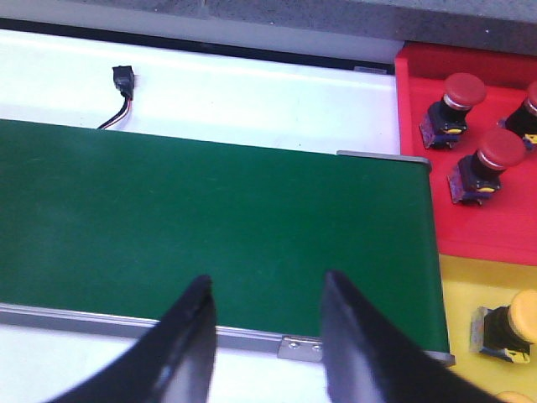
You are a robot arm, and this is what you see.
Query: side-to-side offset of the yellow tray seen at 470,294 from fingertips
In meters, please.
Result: right by 0.171 m
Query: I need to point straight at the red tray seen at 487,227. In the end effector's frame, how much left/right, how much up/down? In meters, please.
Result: right by 0.201 m, down by 0.096 m
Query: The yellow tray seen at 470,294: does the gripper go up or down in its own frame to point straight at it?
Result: down
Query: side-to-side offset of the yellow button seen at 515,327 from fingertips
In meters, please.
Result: right by 0.162 m
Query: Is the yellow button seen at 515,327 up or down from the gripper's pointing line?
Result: down
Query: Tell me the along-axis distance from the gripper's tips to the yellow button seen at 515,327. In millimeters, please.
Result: around 132 mm
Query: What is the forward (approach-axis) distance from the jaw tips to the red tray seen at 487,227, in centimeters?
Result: around 25.5 cm
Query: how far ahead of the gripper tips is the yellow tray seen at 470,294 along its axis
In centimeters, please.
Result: around 20.7 cm
